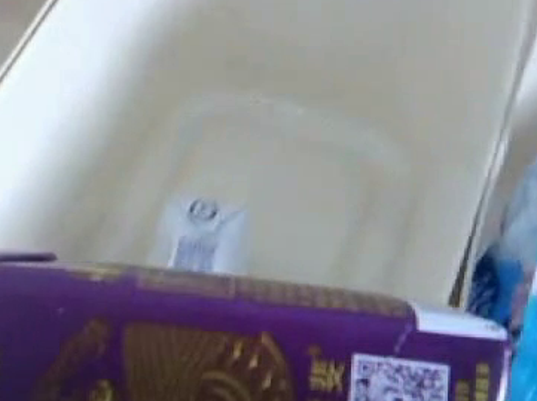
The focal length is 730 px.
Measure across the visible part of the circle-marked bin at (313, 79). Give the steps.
True size ≈ 18.3 cm
Edges: (11, 71), (504, 120)
Size in the image = sqrt((504 - 11)^2 + (120 - 71)^2) = 495 px
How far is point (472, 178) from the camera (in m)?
0.26
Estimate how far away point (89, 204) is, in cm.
38.4
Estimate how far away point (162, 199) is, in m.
0.41
